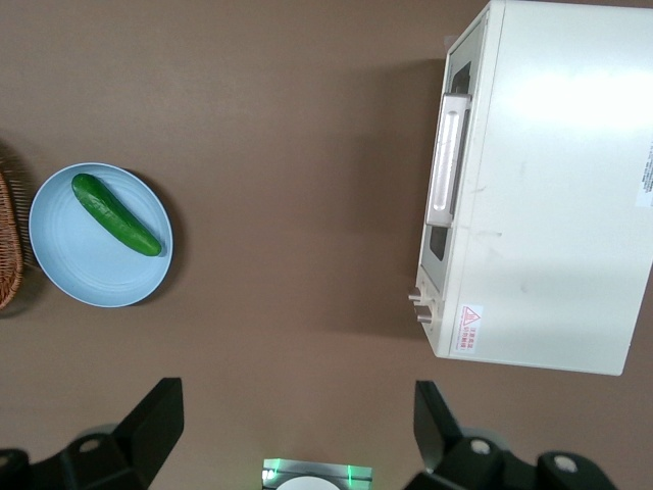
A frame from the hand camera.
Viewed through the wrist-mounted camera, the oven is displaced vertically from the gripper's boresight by 83mm up.
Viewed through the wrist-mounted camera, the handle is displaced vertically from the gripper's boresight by 114mm up.
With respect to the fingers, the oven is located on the right.
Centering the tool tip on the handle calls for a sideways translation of 125mm to the right.
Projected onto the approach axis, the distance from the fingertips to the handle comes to 259mm.
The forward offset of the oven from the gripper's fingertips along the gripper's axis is 239mm.
